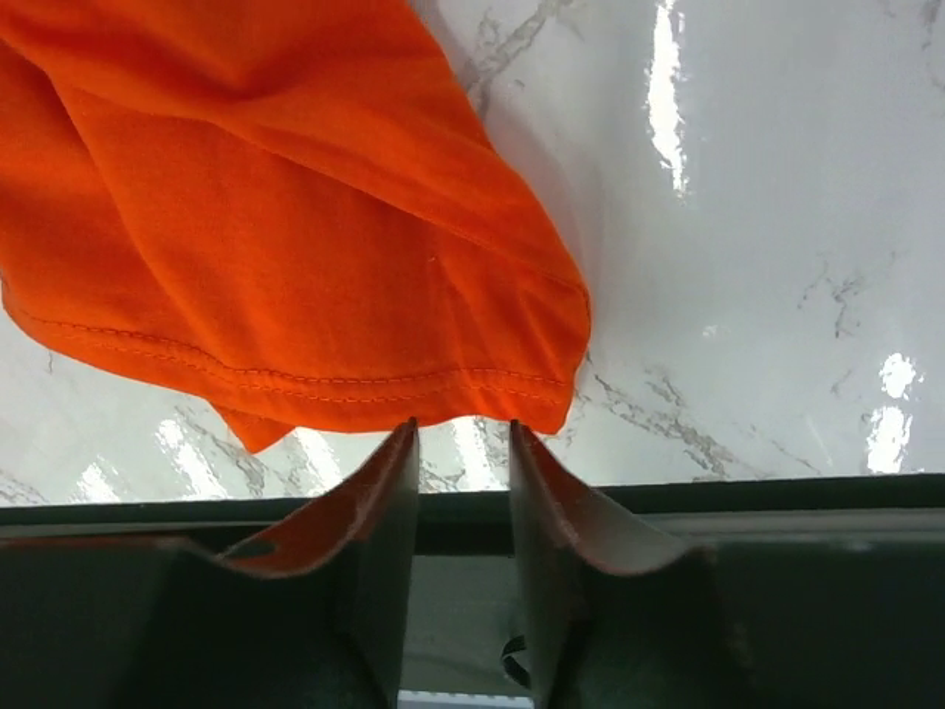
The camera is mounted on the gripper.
[request] Is the orange cloth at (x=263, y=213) located on the left relative to the gripper in this image?
[reply] yes
[request] Estimate the distance between the camera and the orange cloth. Measure in centimeters. Reply in plain English.
[reply] The orange cloth sits about 14.6 centimetres away.
